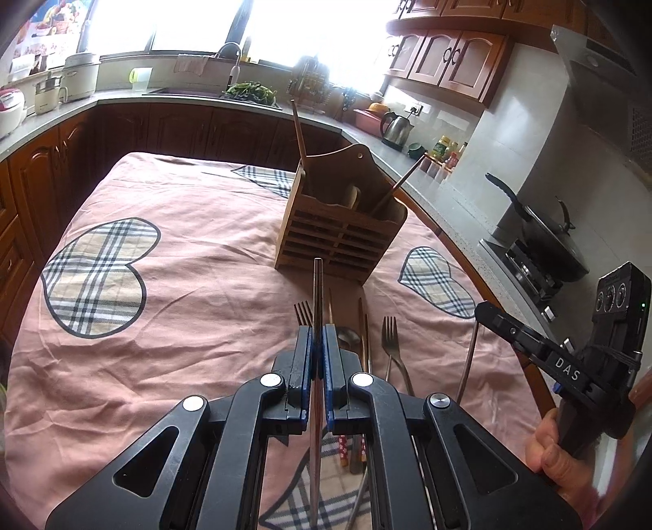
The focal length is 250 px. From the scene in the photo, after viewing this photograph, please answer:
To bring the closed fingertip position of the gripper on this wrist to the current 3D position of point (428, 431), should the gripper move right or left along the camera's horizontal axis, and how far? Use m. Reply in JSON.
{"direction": "right", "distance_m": 0.035}

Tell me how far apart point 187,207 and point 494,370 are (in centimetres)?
58.4

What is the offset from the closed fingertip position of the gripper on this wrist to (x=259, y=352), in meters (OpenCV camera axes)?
(-0.055, 0.053, 0.115)

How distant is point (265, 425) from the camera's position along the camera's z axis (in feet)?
0.22

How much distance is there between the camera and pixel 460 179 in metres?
0.92

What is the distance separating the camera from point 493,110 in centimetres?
70.2

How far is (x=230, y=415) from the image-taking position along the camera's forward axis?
0.06 metres

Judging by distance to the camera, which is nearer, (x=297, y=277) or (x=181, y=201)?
(x=297, y=277)

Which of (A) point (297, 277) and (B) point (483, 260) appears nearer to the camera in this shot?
(A) point (297, 277)

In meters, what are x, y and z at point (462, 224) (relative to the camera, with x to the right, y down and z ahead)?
(0.472, -0.136, 0.693)

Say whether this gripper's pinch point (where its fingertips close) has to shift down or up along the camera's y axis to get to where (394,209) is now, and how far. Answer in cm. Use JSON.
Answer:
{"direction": "up", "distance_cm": 11.5}

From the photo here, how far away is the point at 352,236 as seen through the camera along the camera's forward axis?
1.066 feet

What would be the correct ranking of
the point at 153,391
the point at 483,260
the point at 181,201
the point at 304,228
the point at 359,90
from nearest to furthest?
the point at 153,391
the point at 304,228
the point at 181,201
the point at 483,260
the point at 359,90

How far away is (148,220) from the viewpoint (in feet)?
1.05

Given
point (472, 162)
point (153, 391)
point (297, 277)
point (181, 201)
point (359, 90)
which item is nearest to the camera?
point (153, 391)

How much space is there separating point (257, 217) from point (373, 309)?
0.24 m

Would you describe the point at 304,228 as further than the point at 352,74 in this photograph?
No

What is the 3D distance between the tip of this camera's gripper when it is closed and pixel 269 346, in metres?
0.14

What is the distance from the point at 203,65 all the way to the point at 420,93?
4.988 feet

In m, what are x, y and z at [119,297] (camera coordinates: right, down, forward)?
(-0.216, 0.033, 0.217)

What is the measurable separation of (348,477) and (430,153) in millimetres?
1578

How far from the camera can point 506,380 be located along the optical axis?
1.027ft

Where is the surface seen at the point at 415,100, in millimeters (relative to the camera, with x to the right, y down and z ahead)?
(748, -1226, 1434)

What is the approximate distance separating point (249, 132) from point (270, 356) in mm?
1259

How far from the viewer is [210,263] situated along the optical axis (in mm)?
308

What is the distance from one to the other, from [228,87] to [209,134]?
1.586 feet

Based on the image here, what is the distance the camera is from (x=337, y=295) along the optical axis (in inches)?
13.72
